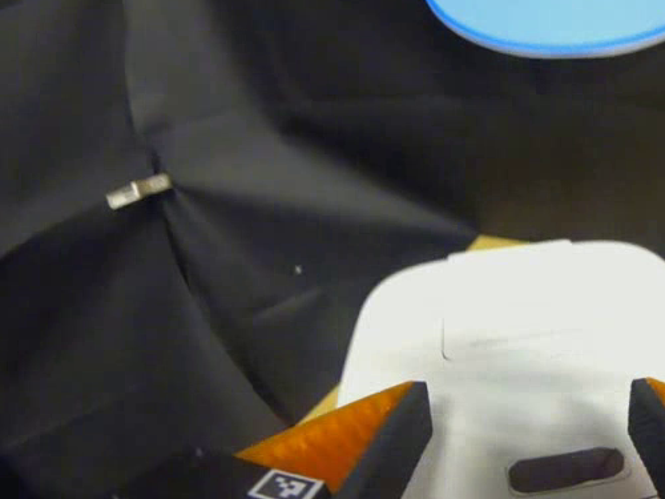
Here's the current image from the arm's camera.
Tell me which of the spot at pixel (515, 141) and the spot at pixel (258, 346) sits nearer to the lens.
Weighing the spot at pixel (515, 141) against the spot at pixel (258, 346) for camera distance, the nearer is the spot at pixel (515, 141).

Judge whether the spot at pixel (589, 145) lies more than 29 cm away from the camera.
yes

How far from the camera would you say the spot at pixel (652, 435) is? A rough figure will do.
The spot at pixel (652, 435) appears at a camera distance of 9 cm.

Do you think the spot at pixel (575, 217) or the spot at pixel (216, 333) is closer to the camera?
Of the spot at pixel (575, 217) and the spot at pixel (216, 333), the lower depth value goes to the spot at pixel (575, 217).

